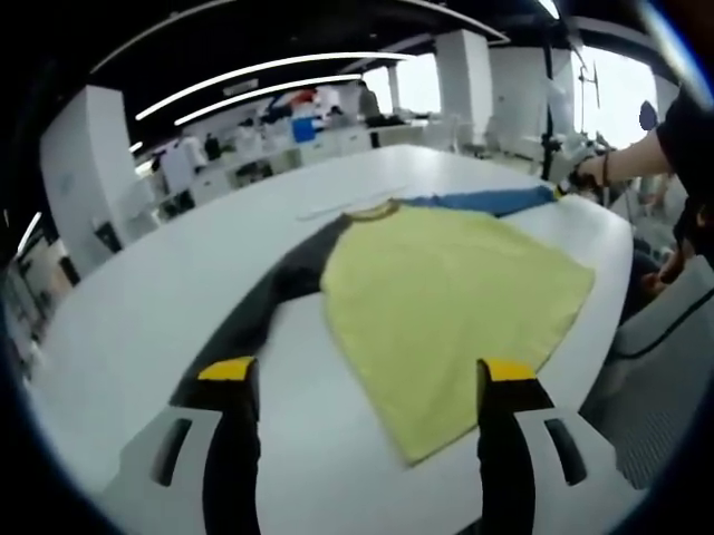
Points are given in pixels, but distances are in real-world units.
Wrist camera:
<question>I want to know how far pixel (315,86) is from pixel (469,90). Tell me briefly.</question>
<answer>The straight-line distance between pixel (315,86) and pixel (469,90) is 3.863 m.</answer>
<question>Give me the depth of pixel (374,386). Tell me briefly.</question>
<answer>The camera sees pixel (374,386) at a depth of 0.202 m.</answer>
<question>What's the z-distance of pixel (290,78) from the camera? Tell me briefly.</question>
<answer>The scene depth at pixel (290,78) is 4.457 m.</answer>
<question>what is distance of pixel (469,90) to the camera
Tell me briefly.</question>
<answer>Pixel (469,90) sits 3.029 m from the camera.</answer>
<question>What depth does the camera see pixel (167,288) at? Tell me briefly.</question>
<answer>Looking through the camera, pixel (167,288) is about 0.380 m away.</answer>
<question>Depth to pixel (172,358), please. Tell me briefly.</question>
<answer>The camera sees pixel (172,358) at a depth of 0.235 m.</answer>
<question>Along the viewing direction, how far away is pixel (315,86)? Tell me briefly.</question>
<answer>The scene depth at pixel (315,86) is 4.750 m.</answer>
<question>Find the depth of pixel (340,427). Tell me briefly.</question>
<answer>Pixel (340,427) appears at a camera distance of 0.171 m.</answer>
